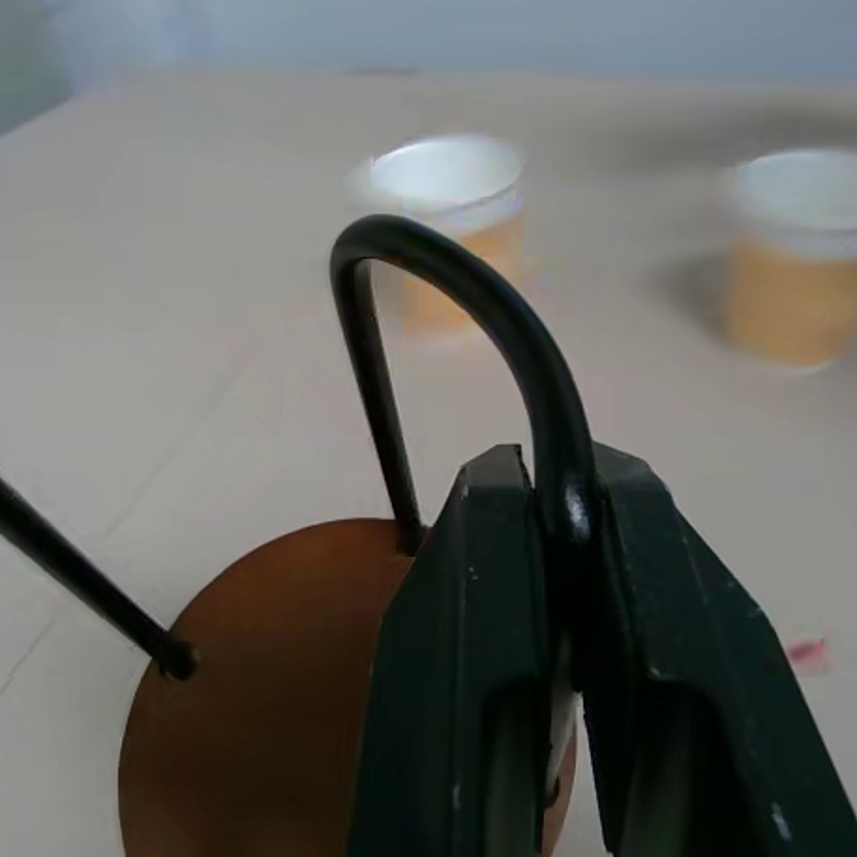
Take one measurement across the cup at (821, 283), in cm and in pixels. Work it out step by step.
Real size: about 10.2 cm
Edges: (819, 368), (826, 149)
Size in the image = sqrt((826 - 819)^2 + (368 - 149)^2) = 219 px
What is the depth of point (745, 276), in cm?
32.8
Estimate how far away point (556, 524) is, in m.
0.07
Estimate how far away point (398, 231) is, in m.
0.09
